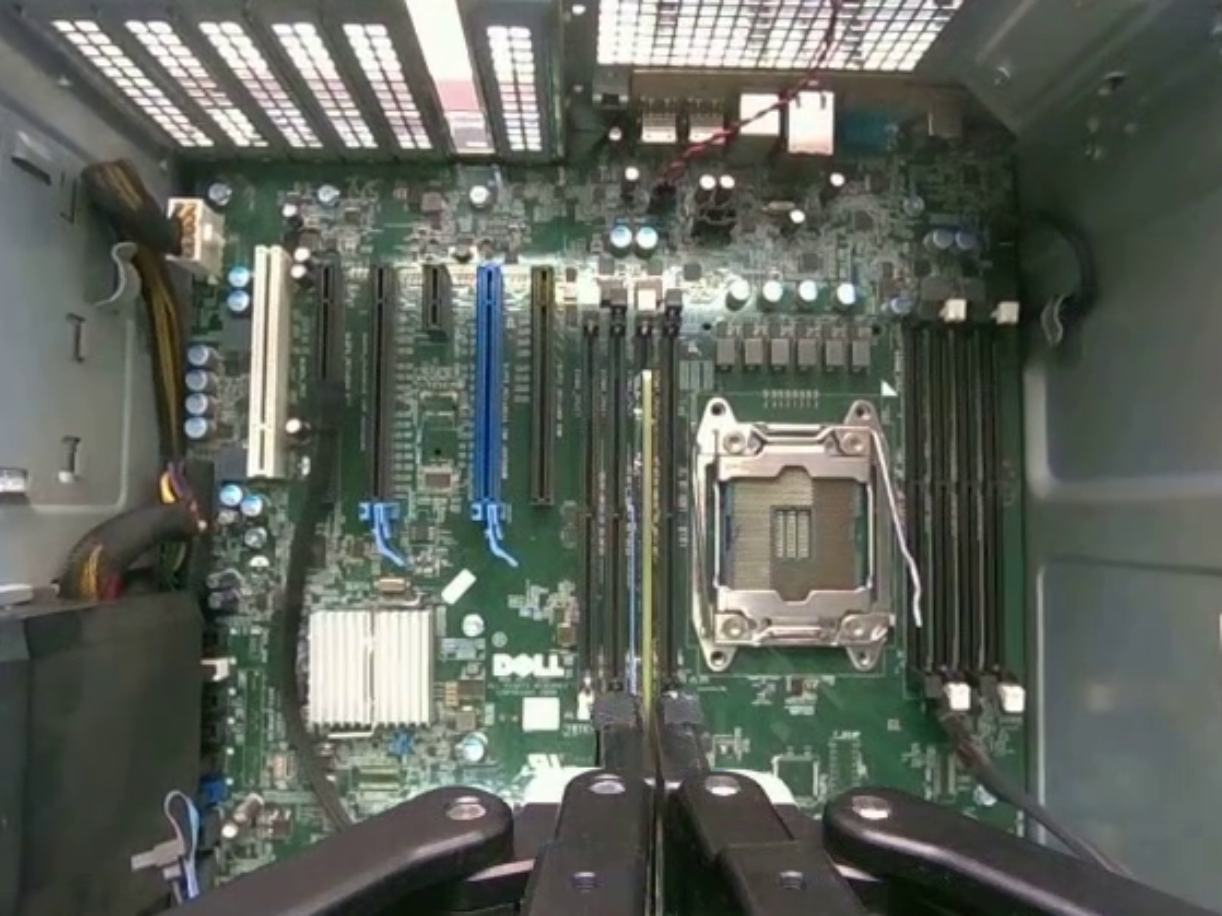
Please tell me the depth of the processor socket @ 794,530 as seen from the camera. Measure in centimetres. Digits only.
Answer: 32.7
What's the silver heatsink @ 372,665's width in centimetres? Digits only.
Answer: 4.5
